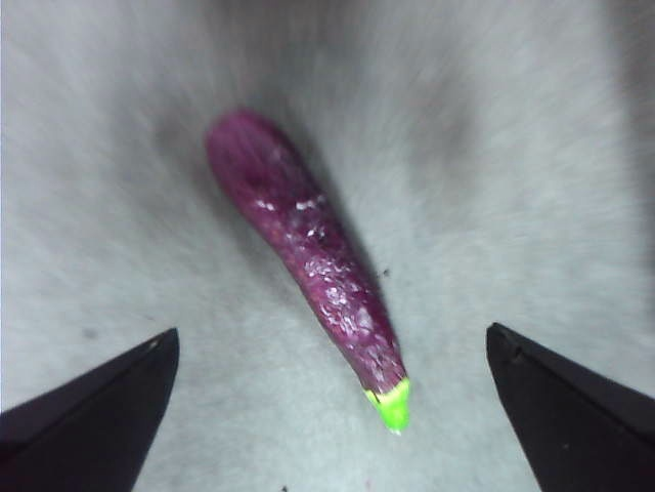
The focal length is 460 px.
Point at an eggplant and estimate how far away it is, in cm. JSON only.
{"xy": [260, 169], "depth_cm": 19.4}
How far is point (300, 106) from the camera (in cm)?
23.3
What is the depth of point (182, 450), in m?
0.23
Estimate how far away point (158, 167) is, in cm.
22.7
